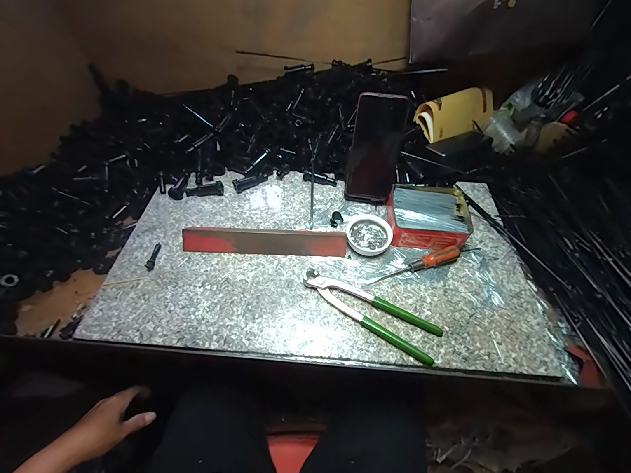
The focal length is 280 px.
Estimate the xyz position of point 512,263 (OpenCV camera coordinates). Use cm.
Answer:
(31.9, 4.5, 45.3)

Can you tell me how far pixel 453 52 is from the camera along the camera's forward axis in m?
0.507

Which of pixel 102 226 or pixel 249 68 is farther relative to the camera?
pixel 249 68

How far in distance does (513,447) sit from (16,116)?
1.428m

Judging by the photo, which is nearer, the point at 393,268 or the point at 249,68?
the point at 393,268

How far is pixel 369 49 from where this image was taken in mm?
622

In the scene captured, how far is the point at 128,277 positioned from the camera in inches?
17.01

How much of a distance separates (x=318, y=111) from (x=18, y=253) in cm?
56.8

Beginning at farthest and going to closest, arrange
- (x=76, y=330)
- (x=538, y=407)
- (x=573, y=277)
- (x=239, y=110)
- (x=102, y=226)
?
(x=538, y=407) → (x=239, y=110) → (x=102, y=226) → (x=573, y=277) → (x=76, y=330)

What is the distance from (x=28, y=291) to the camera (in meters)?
0.439

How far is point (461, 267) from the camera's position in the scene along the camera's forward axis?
0.446m

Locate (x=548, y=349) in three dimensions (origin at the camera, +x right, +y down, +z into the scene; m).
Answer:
(0.313, 0.151, 0.375)

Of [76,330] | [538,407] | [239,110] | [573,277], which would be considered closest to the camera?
[76,330]

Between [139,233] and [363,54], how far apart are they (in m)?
0.596

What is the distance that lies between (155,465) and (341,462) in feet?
0.999

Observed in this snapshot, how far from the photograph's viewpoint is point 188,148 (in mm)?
555

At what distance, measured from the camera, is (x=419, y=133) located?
54.1 cm

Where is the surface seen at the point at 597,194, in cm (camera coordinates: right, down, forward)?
(45.0, -6.6, 44.5)

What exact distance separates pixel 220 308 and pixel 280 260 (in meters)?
0.114

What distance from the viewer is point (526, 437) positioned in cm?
65.2

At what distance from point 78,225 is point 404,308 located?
573mm

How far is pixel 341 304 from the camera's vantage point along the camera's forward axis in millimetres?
406
